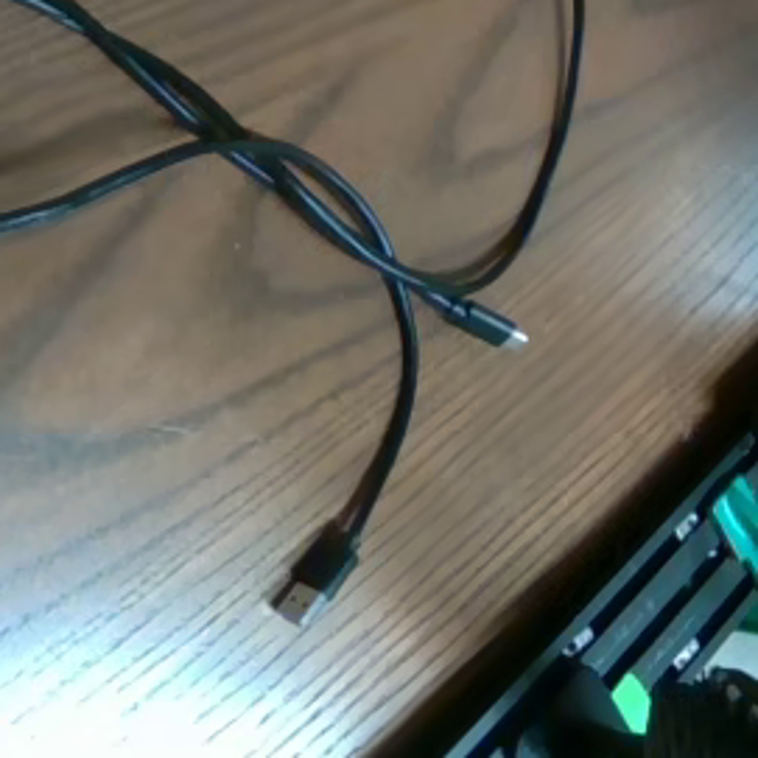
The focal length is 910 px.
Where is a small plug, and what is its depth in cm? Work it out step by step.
Position in the image: (328, 563)
Opposite edges: (286, 617), (348, 534)
Span in pixels = sqrt((348 - 286)**2 + (617 - 534)**2) = 104 px
Real span ~ 3.5 cm
Depth = focal length * real span / span in pixels = 910 * 3.5 / 104 = 30.6 cm
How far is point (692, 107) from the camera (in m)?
0.407
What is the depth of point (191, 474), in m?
0.289
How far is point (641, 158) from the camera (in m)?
0.390
